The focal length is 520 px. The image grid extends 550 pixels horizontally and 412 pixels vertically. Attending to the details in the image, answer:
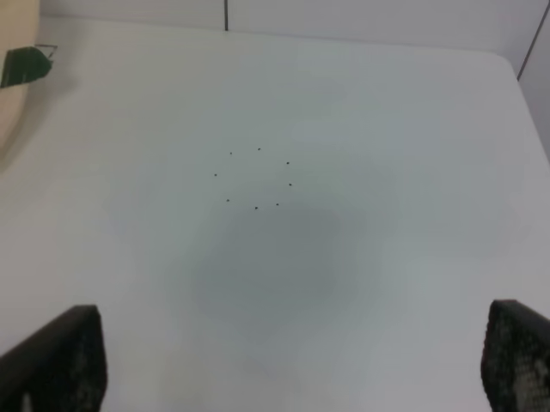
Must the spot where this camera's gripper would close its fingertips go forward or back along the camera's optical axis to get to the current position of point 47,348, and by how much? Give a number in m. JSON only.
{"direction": "back", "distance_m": 0.028}

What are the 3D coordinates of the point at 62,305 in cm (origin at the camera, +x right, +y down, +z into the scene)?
(-17.1, 7.9, 42.1)

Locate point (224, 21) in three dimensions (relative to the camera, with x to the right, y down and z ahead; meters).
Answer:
(-0.070, -0.249, 0.707)

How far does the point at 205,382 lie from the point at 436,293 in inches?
7.97

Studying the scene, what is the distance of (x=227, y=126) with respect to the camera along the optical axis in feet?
1.900

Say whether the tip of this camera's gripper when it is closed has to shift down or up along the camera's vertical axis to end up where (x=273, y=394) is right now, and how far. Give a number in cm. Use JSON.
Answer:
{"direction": "down", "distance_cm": 10.5}

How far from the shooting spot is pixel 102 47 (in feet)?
2.209

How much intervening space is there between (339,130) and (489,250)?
203 millimetres

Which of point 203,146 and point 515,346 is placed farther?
point 203,146

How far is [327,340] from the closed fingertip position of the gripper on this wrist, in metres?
0.300

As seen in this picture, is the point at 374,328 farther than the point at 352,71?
No

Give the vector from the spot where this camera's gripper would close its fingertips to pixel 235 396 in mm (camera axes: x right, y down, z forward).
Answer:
(-32, 106, 257)

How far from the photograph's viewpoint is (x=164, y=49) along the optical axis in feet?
2.222

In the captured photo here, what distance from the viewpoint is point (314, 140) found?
1.866ft

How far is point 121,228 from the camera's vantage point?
1.562 feet

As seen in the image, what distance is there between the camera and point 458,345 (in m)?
0.411

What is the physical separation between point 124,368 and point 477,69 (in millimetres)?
550

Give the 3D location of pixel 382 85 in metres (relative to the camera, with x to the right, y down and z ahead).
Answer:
(0.129, -0.148, 0.641)

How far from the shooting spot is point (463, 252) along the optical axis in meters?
0.472

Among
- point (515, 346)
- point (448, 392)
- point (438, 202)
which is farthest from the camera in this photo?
point (438, 202)

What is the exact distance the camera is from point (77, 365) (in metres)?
0.102

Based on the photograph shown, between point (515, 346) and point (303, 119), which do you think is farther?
point (303, 119)

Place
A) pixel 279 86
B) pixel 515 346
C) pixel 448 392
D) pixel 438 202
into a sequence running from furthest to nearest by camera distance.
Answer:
pixel 279 86
pixel 438 202
pixel 448 392
pixel 515 346

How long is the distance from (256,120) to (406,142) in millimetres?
167

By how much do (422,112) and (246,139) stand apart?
208 mm

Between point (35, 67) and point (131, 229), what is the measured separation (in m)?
0.218

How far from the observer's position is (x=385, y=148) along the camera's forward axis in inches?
22.18
